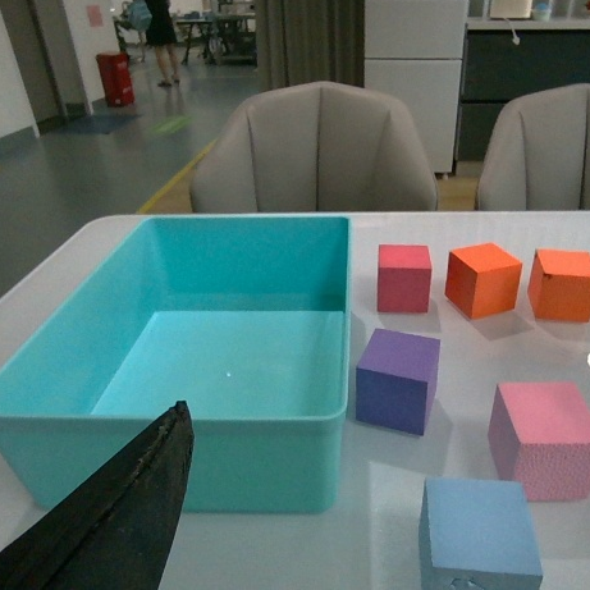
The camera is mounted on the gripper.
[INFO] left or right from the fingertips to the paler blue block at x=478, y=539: right
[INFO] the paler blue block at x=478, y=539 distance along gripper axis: 97 mm
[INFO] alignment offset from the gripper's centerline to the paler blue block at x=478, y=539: right 68 mm, down 191 mm
